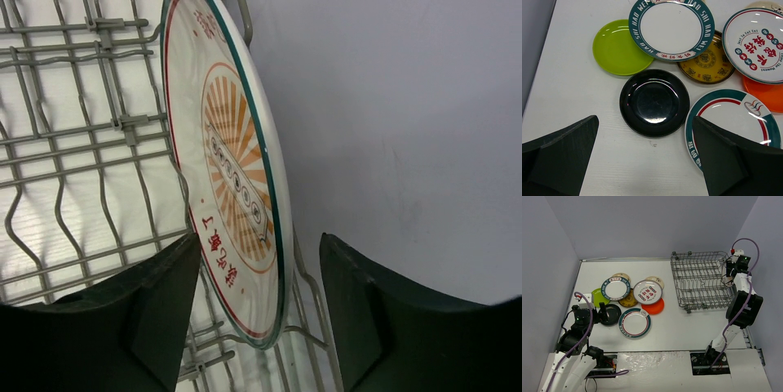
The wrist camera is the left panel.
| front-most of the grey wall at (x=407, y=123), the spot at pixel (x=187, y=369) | the grey wall at (x=407, y=123) |
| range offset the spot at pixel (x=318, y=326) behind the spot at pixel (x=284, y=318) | 5.0in |
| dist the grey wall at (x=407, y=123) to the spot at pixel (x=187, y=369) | 9.9in |
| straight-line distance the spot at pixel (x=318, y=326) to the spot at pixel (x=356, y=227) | 3.7in |
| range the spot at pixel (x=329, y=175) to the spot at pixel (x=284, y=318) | 5.0in |
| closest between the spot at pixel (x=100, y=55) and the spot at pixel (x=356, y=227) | the spot at pixel (x=356, y=227) |
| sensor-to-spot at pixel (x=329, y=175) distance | 9.1in |
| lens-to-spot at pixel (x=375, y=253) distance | 8.1in |
